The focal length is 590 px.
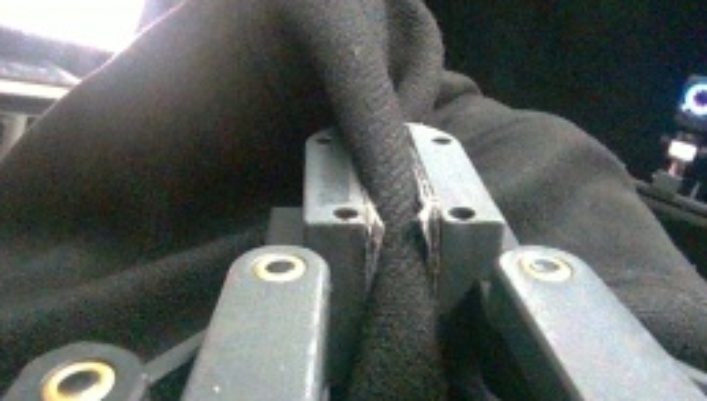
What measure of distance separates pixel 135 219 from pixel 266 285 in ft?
0.259

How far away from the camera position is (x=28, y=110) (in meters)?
1.120

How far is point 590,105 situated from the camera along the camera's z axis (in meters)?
1.410

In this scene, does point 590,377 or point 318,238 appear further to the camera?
point 318,238

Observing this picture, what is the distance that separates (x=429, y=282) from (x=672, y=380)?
3.2 cm

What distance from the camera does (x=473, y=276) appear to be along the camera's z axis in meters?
0.083

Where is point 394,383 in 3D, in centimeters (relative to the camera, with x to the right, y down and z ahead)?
(0.5, 2.3, 7.7)

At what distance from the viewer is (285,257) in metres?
0.077

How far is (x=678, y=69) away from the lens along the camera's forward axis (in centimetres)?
131.6

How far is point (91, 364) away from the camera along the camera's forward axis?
6.1 cm

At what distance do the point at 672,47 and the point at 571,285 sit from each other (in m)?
1.466

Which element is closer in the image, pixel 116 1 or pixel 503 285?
pixel 503 285

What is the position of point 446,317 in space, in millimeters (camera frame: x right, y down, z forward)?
(13, 16, 84)

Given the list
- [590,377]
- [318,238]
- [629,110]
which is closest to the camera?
[590,377]

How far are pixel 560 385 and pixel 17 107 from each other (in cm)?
125.5

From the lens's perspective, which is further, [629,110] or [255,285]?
[629,110]

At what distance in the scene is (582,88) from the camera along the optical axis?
4.659 feet

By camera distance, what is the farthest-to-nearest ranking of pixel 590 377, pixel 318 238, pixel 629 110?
pixel 629 110 → pixel 318 238 → pixel 590 377

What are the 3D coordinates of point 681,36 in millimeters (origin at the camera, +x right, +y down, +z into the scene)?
(720, -362, 1314)

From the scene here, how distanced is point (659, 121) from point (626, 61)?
0.512 ft

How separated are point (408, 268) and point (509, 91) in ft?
4.952

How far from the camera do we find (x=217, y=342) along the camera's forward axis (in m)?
0.062

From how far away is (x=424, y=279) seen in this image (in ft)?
0.273
